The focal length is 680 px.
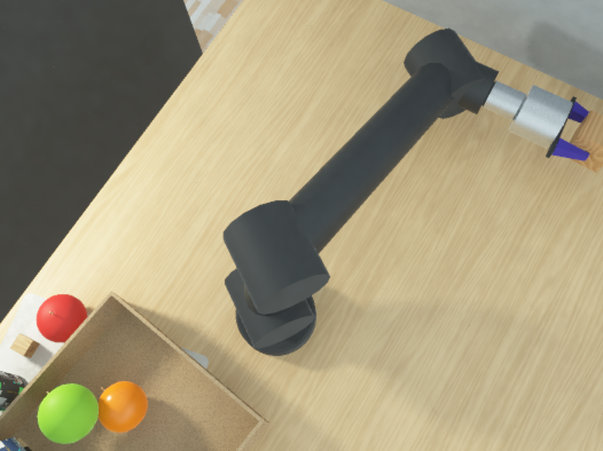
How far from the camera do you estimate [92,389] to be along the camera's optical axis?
1037 millimetres

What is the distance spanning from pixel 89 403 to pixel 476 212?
0.652m

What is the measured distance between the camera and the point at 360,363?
40.36 inches

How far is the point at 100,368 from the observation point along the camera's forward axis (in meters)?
1.047

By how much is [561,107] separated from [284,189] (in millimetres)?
444

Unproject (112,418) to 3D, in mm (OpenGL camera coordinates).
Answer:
(-266, -272, -954)

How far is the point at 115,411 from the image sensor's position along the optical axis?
95.3 centimetres

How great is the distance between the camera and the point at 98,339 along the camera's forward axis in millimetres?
1063

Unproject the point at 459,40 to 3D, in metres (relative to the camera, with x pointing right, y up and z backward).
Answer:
(0.240, 0.282, -1.029)

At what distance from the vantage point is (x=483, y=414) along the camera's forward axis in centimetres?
98.9

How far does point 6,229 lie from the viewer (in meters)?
1.558

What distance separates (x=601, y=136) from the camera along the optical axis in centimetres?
97.9

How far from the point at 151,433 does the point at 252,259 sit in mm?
406

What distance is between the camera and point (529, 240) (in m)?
1.070

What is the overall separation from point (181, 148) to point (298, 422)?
0.500 metres

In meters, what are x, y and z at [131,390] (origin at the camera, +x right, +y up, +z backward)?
(-0.245, -0.238, -0.972)

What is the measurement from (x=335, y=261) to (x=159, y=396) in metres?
0.340
